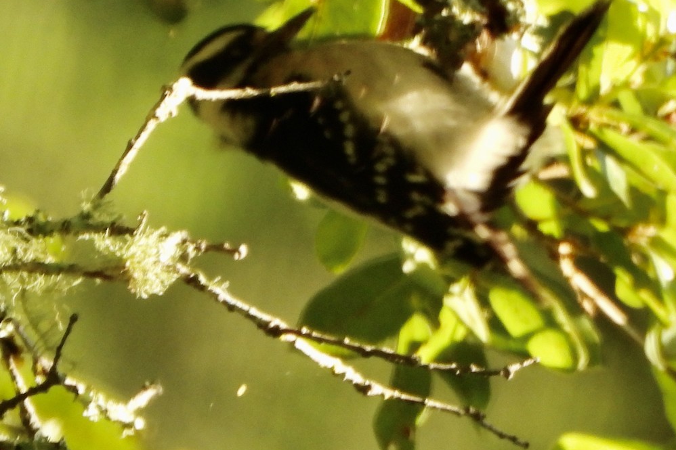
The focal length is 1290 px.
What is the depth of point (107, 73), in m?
0.528
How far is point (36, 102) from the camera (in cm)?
52.0
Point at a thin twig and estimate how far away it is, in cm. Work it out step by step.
Position in the image: (322, 338)
Endpoints: (181, 279), (507, 379)
Size in pixels = √((507 − 181)² + (379 − 279)²) = 341 px
Actual size ≈ 10.2 cm
Distance = focal length × actual size / size in pixels = 1290 × 10.2 / 341 = 38.6 cm
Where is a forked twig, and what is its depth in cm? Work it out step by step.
Position in the image: (340, 365)
Endpoints: (181, 280), (527, 443)
Size in pixels = √((527 − 181)² + (443 − 280)²) = 382 px
Actual size ≈ 11.4 cm
Distance = focal length × actual size / size in pixels = 1290 × 11.4 / 382 = 38.5 cm
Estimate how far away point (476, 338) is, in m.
0.536
